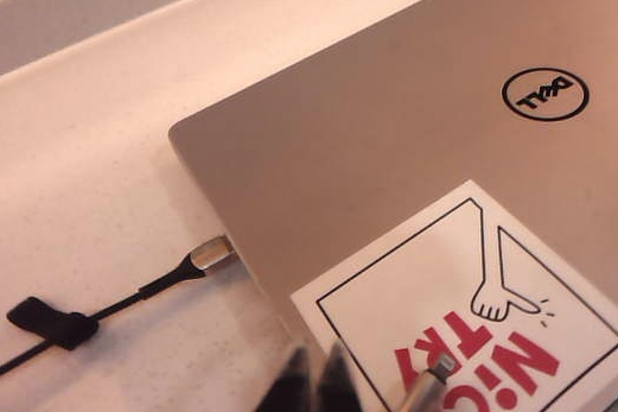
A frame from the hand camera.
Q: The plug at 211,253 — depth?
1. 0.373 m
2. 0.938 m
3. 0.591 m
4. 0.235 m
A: 4. 0.235 m
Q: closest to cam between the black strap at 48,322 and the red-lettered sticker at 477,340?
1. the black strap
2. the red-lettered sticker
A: 2. the red-lettered sticker
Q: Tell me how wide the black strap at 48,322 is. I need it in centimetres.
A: 1.4 cm
